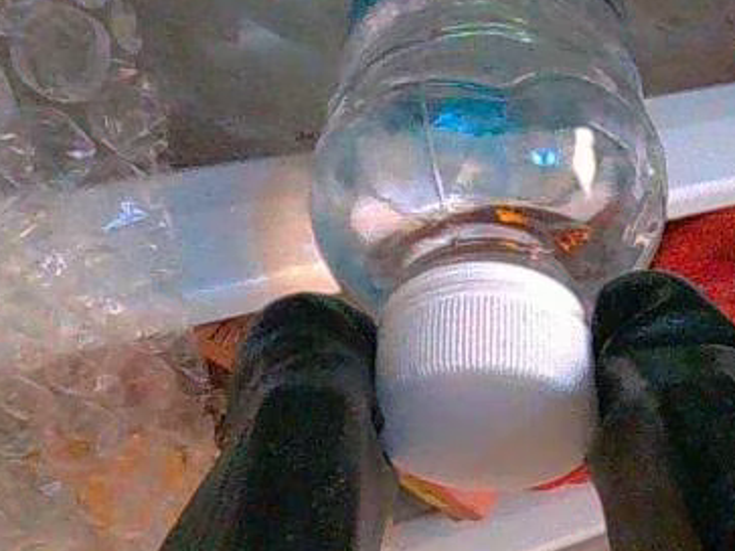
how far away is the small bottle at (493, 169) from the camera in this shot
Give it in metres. 0.107 metres.
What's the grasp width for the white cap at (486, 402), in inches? 0.9 inches.
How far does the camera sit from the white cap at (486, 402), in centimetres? 8.5 centimetres.
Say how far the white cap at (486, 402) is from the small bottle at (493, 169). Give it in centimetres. 3.5 centimetres.
